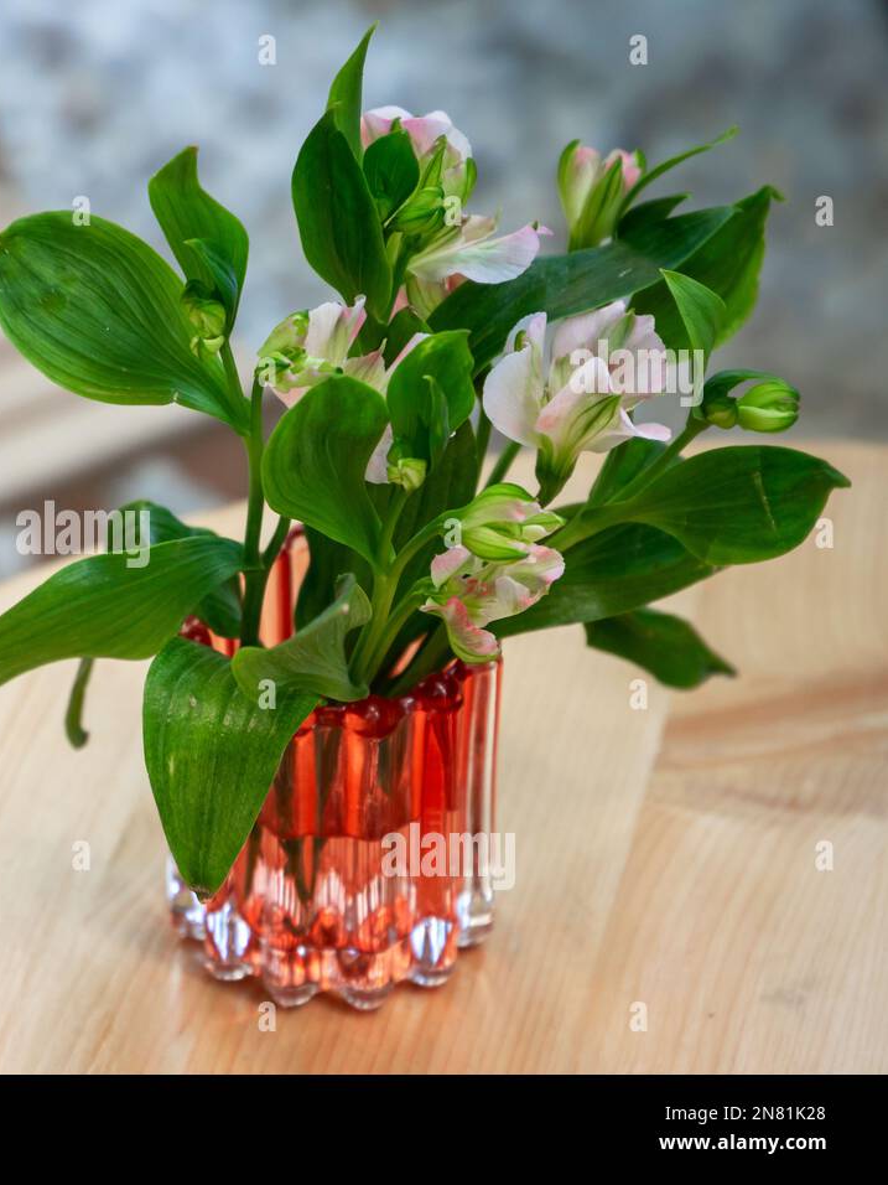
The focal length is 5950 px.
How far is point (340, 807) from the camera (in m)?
1.272
